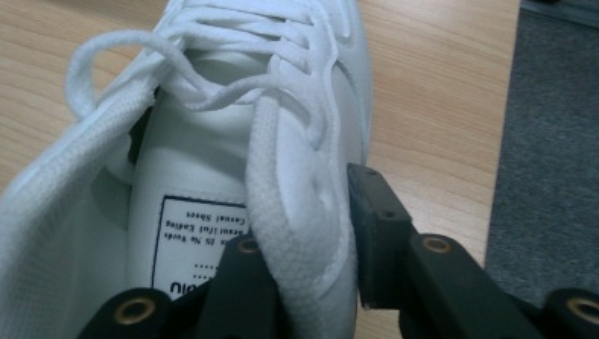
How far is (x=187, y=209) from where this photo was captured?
0.096 m

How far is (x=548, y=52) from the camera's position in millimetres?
1011

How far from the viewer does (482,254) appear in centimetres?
16.2

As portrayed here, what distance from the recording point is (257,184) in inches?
2.84

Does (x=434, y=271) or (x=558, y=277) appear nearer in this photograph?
(x=434, y=271)

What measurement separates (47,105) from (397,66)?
0.205 metres

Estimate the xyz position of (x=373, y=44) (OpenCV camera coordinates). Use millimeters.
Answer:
(46, -77, 206)

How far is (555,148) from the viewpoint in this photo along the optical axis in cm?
91.1

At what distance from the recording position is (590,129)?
933mm

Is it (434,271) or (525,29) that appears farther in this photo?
(525,29)

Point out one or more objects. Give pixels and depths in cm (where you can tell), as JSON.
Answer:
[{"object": "padded collar", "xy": [298, 219], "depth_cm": 6.9}, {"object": "loose laces", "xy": [177, 61]}]

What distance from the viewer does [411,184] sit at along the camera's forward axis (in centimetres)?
17.5

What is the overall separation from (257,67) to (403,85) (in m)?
0.119

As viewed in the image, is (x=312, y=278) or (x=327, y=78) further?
(x=327, y=78)

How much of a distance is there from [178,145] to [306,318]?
6.6cm

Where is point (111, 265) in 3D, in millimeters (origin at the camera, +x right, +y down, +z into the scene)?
(-58, 30, 101)

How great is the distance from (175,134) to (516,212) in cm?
96.3

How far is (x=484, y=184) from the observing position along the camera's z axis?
0.575 feet
